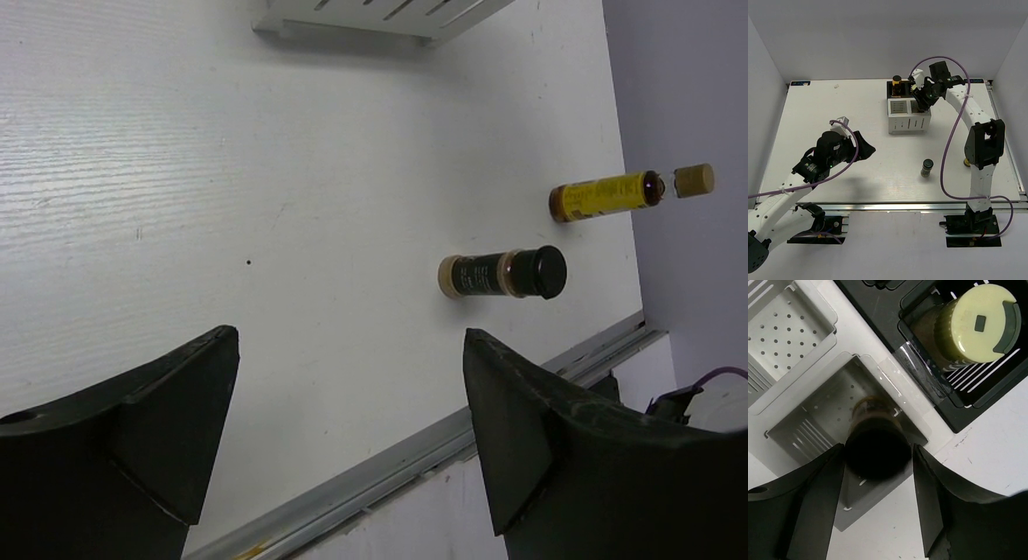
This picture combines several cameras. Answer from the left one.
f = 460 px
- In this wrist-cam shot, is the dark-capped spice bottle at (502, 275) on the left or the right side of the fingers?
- Right.
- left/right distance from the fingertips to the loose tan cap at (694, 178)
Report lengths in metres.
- 0.309 m to the right.
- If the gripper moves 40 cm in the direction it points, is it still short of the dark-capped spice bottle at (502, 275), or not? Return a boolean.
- False
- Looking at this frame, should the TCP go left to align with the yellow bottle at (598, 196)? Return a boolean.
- False
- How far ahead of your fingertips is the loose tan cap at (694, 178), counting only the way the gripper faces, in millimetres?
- Roughly 264 mm.
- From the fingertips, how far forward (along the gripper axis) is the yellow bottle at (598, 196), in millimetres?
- Roughly 301 mm.
